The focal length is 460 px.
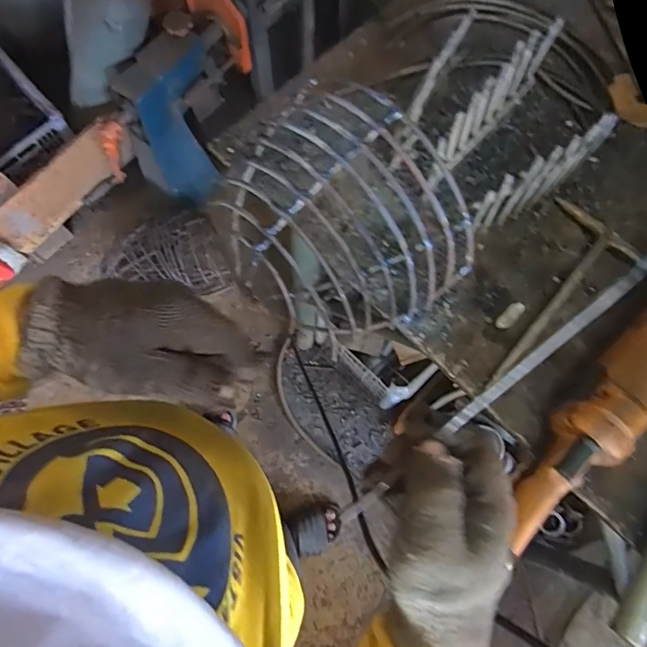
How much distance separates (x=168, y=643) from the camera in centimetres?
19.4

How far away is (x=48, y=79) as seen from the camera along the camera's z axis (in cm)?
150.0

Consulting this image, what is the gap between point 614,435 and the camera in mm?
364

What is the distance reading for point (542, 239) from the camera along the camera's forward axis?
48.2cm

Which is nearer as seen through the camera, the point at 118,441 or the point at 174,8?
the point at 118,441

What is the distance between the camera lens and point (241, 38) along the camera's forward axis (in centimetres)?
116.5

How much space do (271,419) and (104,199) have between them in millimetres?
869

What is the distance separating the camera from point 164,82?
107.2cm

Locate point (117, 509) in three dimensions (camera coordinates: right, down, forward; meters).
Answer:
(-0.112, 0.101, 0.252)

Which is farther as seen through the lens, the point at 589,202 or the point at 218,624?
the point at 589,202

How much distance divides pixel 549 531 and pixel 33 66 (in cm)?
199.6

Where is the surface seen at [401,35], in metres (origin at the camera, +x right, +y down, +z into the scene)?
(0.089, -0.331, 0.533)

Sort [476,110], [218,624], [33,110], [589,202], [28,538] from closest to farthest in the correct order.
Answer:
[28,538] < [218,624] < [476,110] < [589,202] < [33,110]

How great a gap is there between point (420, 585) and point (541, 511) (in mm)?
164

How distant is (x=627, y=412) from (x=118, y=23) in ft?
3.803

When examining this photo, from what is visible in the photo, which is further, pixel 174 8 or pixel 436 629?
pixel 174 8

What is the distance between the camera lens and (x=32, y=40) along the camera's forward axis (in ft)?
4.611

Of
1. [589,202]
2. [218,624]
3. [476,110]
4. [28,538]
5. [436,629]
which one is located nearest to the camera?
[28,538]

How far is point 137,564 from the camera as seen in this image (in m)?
0.186

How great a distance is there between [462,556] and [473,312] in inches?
10.29

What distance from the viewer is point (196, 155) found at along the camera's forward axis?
124.7cm

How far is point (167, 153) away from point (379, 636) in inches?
48.43

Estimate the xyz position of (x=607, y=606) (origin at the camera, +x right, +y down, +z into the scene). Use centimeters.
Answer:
(68.1, 67.8, 111.2)
